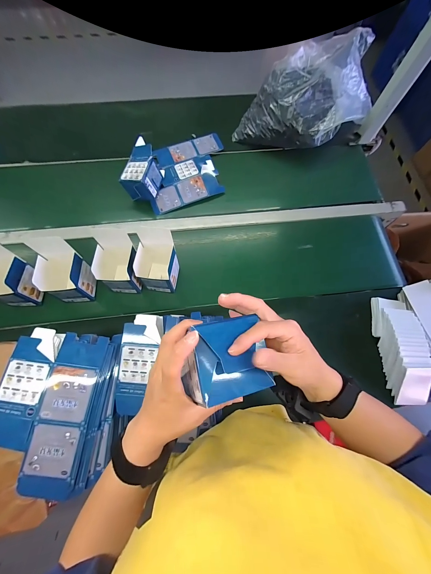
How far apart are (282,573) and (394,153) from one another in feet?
6.943

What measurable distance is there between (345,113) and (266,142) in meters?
0.231

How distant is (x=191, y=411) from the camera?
0.241 meters

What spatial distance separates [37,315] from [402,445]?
0.777 metres

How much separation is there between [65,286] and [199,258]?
0.355 m

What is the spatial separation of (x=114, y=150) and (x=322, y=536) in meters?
0.996

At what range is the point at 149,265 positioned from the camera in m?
0.666

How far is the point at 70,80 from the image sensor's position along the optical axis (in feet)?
5.803

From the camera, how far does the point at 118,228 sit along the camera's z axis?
0.699m

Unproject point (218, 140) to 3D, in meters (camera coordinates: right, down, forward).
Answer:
(0.010, -0.493, 0.780)

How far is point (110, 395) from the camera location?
16.97 inches

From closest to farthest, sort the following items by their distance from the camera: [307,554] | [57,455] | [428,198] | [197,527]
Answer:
1. [307,554]
2. [197,527]
3. [57,455]
4. [428,198]

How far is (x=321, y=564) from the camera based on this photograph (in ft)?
0.505

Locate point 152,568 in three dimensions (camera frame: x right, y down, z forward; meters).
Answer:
(-0.045, 0.201, 0.165)

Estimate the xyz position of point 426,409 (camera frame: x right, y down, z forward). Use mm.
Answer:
(1072, 622, 1180)

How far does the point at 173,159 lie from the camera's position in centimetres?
76.0

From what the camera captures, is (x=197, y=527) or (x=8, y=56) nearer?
(x=197, y=527)

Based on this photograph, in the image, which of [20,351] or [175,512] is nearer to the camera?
[175,512]

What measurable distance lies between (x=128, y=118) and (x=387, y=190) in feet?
5.367

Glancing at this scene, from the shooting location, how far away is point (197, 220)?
0.710 metres

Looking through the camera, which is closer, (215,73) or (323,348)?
(323,348)

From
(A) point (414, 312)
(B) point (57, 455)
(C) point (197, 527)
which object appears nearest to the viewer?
(C) point (197, 527)

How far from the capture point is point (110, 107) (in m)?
0.812
